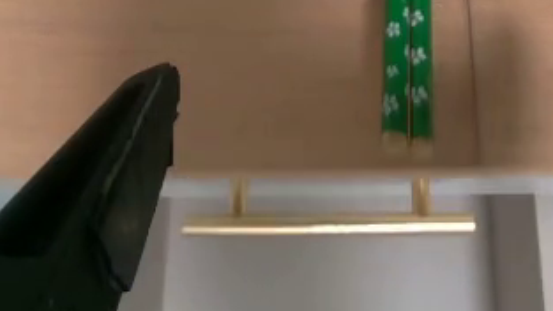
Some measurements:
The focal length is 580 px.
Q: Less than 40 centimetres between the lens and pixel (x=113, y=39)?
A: Yes.
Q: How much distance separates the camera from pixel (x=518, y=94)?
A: 18.2 centimetres.
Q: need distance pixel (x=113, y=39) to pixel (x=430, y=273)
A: 41.9 centimetres.
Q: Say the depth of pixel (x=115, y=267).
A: 9.5 centimetres.
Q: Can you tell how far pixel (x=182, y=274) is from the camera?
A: 57.5 centimetres.
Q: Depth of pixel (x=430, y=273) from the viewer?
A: 54.1 centimetres.
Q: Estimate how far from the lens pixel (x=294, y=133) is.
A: 19.0 centimetres.
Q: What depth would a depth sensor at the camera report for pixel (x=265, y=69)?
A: 19.7 centimetres.
